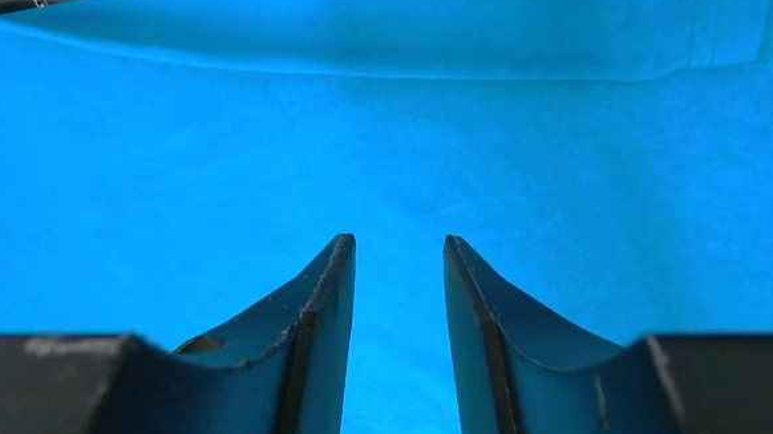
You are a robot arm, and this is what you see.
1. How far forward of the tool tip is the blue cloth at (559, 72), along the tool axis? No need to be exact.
Looks like 7 cm.
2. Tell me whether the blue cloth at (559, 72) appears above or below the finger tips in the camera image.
In the camera image, the blue cloth at (559, 72) is above the finger tips.
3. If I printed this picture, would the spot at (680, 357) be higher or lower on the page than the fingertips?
The spot at (680, 357) is lower in the picture.
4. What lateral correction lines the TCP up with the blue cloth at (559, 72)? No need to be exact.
Something like 6 cm to the right.
